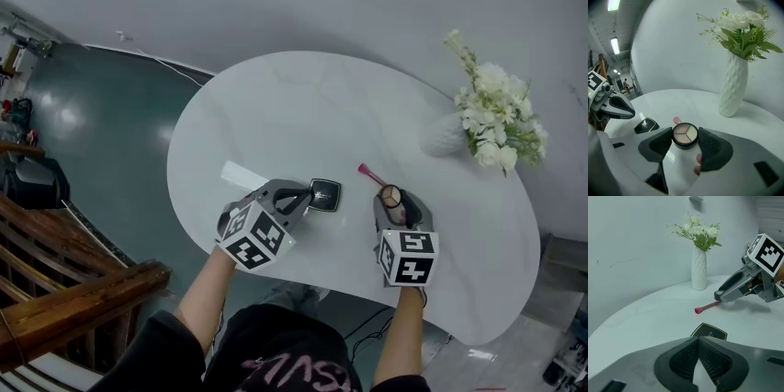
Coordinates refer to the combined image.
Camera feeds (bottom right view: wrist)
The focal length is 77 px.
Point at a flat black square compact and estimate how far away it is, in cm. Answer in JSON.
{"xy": [709, 333], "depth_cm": 15.2}
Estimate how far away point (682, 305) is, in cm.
27.5
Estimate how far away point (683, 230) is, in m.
0.24
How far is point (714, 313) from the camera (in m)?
0.23
